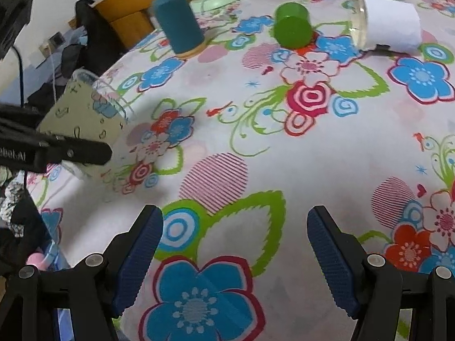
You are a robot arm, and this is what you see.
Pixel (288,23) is 3.7 cm above the table.
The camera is 15.7 cm above the table.
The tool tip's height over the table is 4.3 cm.
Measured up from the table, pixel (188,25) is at 5.0 cm.
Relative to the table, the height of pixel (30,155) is 11.4 cm.
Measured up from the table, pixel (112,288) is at 9.6 cm.
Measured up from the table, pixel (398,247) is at 0.0 cm.
